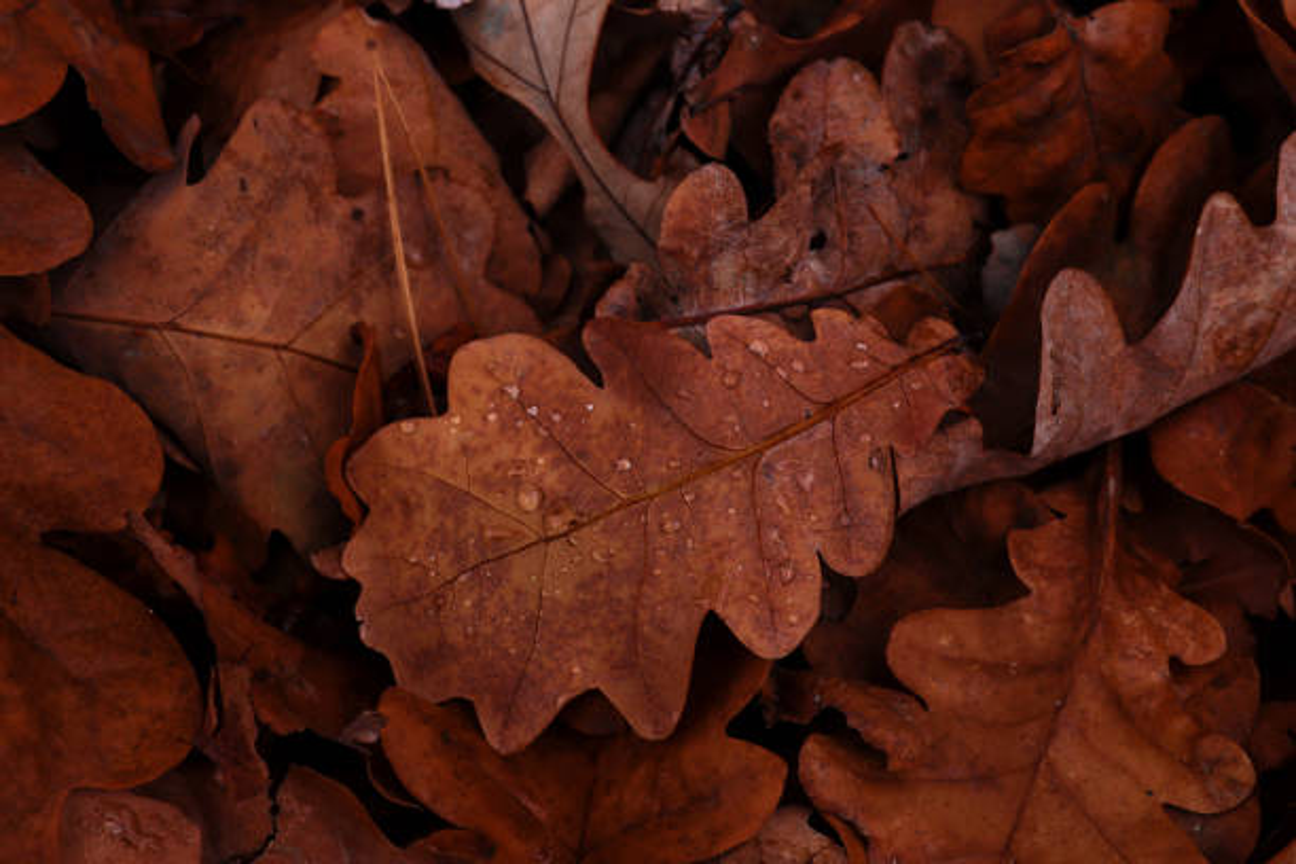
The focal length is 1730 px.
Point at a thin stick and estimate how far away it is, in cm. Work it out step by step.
Pixel: (399, 238)
Edges: (373, 60), (433, 416)
Size in pixels = √((433 − 373)² + (416 − 60)²) = 361 px
True size ≈ 5.8 cm
Distance from the camera = focal length × true size ÷ size in pixels = 1730 × 5.8 ÷ 361 = 27.8 cm
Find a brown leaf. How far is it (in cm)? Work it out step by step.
Pixel: (632, 509)
Edges: (361, 615), (970, 378)
Size in pixels = √((970 − 361)² + (615 − 378)²) = 653 px
True size ≈ 9.7 cm
Distance from the camera = focal length × true size ÷ size in pixels = 1730 × 9.7 ÷ 653 = 25.7 cm
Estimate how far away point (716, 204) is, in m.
0.277
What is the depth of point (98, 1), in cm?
27.0
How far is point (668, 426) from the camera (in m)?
0.261
